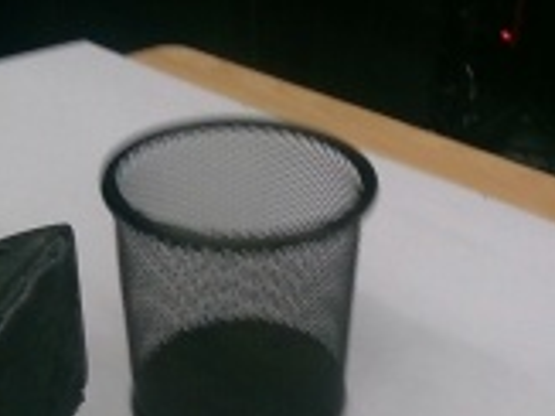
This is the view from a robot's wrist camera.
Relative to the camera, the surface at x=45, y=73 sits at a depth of 23.8 in.
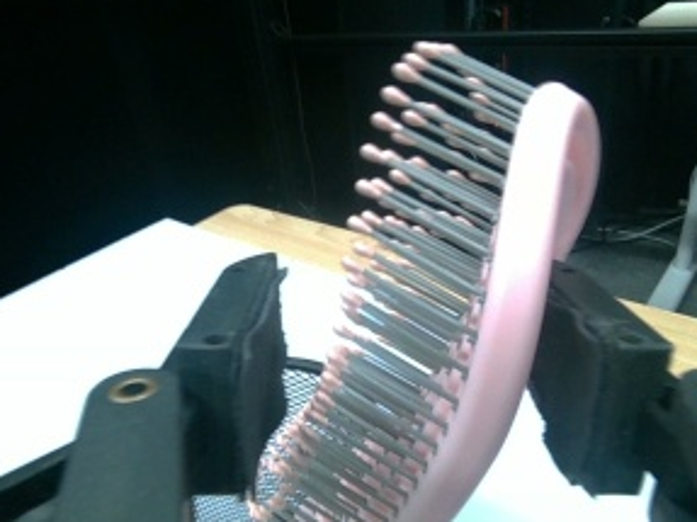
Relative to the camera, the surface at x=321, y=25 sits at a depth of 55.6 in.
